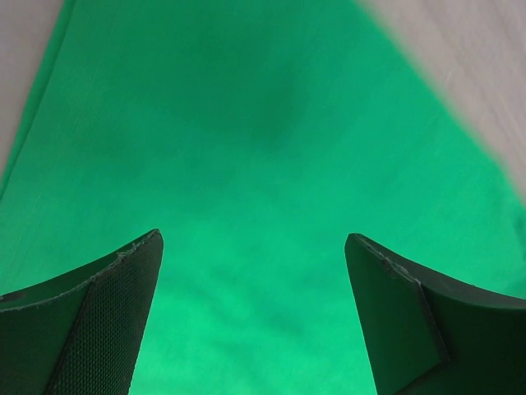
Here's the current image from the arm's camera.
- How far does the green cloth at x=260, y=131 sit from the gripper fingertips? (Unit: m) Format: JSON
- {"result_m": 0.063}
